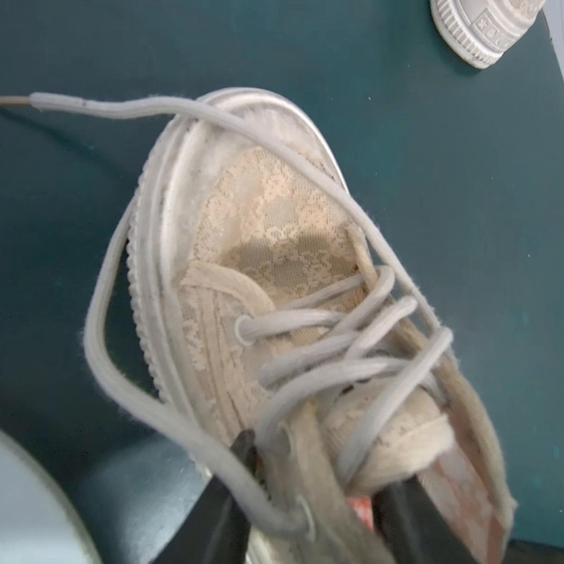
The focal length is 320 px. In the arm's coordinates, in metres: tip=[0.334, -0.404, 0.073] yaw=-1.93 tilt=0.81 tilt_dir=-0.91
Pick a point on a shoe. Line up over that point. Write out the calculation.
Shoe: pixel (480, 26)
Going straight down, the gripper lands at: (316, 456)
Offset right in the image ≈ 0.153 m
Offset up in the image ≈ 0.247 m
Image right, in the arm's axes = (cos(yaw), sin(yaw)) = (cos(-1.93), sin(-1.93)) = (-0.352, -0.936)
Image up, in the arm's axes = (-sin(yaw), cos(yaw)) = (0.936, -0.352)
Move = offset right * image right + offset up * image up = 0.153 * (-0.352, -0.936) + 0.247 * (0.936, -0.352) = (0.177, -0.230) m
New position = tip + move = (0.334, -0.404) + (0.177, -0.230) = (0.511, -0.634) m
Distance to move = sqrt(0.177^2 + (-0.230)^2) = 0.290 m
Lined up before moving (within 0.02 m)? 0.290 >= 0.02, so no
